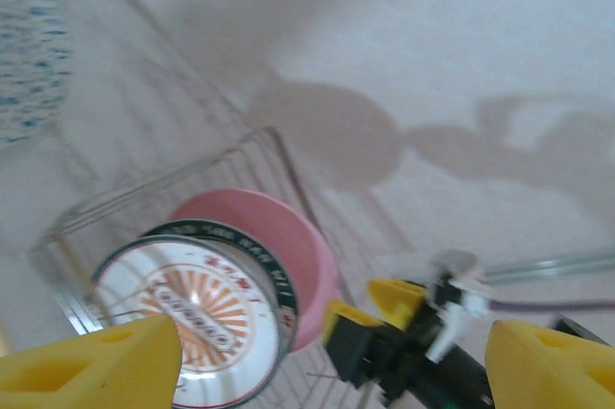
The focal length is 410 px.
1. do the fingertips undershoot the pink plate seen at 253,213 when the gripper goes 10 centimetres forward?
yep
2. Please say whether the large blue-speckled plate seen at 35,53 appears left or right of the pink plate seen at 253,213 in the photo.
left
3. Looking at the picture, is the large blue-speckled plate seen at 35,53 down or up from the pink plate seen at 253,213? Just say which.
up
